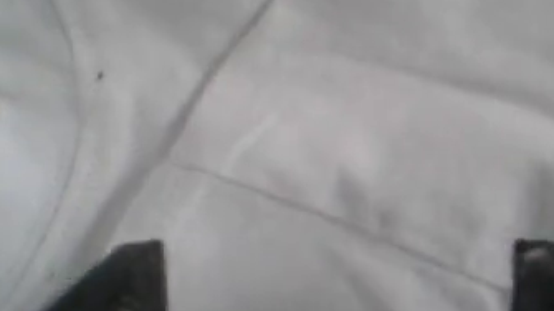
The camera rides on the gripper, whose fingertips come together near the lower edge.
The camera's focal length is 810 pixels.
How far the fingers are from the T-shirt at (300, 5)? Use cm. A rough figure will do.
~6 cm
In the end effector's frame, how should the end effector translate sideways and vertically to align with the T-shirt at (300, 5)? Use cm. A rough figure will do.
left by 1 cm; up by 3 cm
